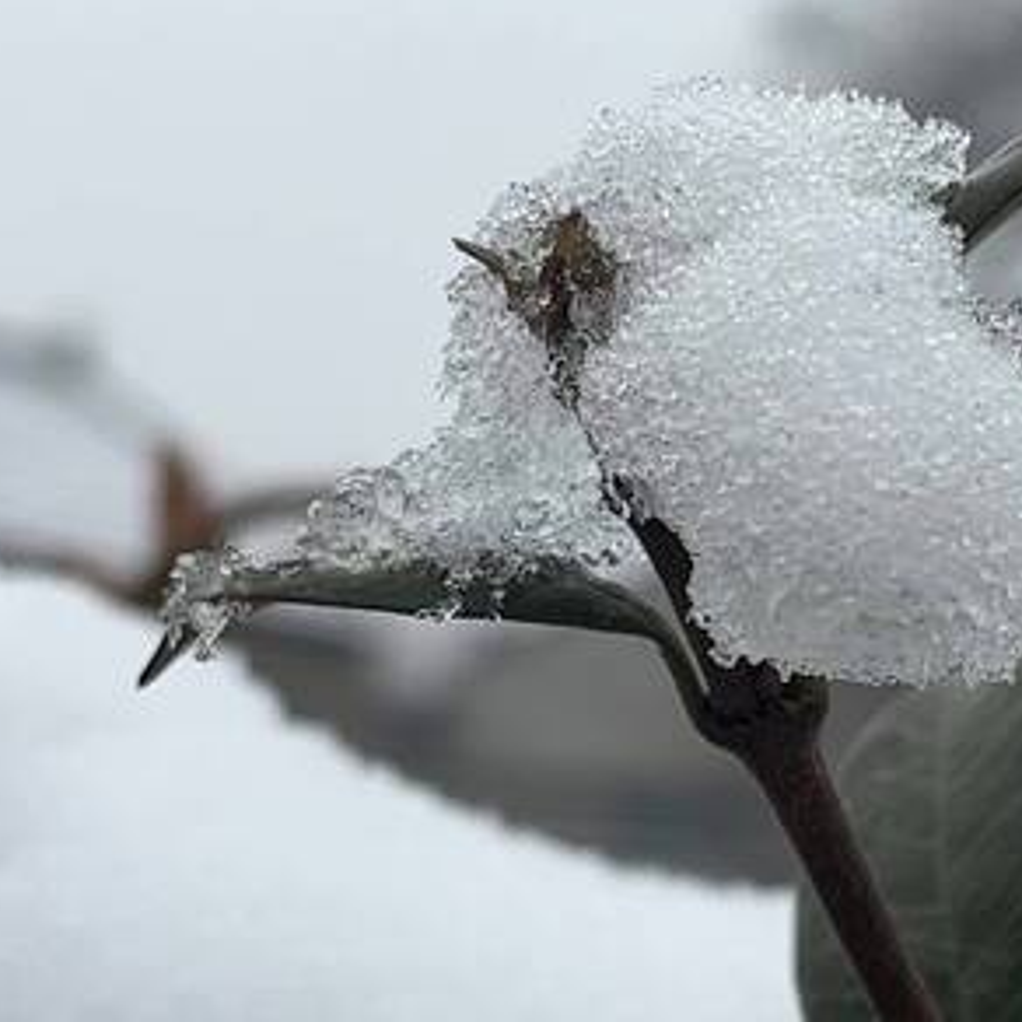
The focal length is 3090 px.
Can you estimate how far the green leaf at [439, 596] is from the spot at [1016, 799]?
[a] 1 cm
[b] 3 cm
[c] 7 cm
Answer:
c
is the camera less than 8.1 cm away from the green leaf at [439, 596]
[a] No
[b] Yes
Answer:
a
how far away is the spot at [866, 222] from the camera in this shot
[a] 33 cm
[b] 20 cm
[c] 12 cm
Answer:
b
From the camera, how far is the spot at [768, 435]?
[a] 11 cm
[b] 30 cm
[c] 18 cm
[d] 7 cm
Answer:
c
How much is the distance from the spot at [768, 435] to the spot at [866, 222]? Roughly is fine.
Answer:
2 cm
distance camera the spot at [754, 526]
[a] 9 cm
[b] 35 cm
[c] 18 cm
Answer:
c
